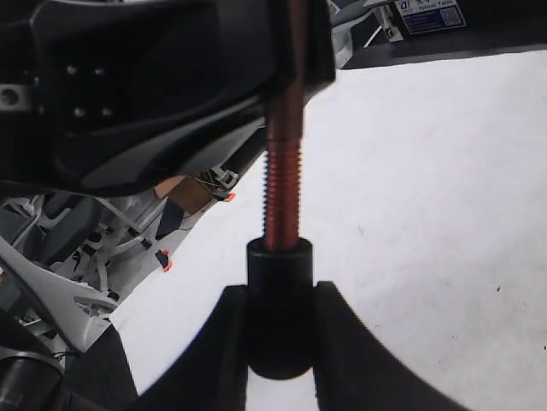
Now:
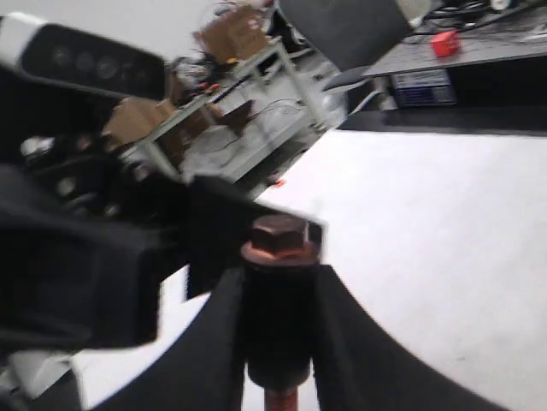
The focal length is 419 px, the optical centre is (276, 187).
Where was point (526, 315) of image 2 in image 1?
out of view
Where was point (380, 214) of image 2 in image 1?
[394, 154]
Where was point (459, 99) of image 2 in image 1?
[467, 20]
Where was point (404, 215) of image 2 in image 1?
[419, 152]
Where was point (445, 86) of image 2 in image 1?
[452, 6]
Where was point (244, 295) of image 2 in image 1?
on the gripper
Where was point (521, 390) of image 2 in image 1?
out of view
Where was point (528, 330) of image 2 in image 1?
out of view
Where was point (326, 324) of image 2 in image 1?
on the gripper
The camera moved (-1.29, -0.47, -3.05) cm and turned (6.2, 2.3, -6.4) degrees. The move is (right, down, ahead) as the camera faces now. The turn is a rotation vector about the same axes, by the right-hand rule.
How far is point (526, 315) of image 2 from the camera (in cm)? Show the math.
Match in image 1: out of view, so can't triangulate
Depth by eye ≈ 35.6 cm
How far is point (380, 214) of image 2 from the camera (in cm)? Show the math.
Match in image 1: (394, 154)
Lens distortion: small
With the camera's turn undone = (394, 154) rotated by (-6.2, -2.3, 6.4) degrees = (376, 212)
Disparity in x = 376 - 380 = -4 px, too small to triangulate
Depth by eye ≈ 58.4 cm
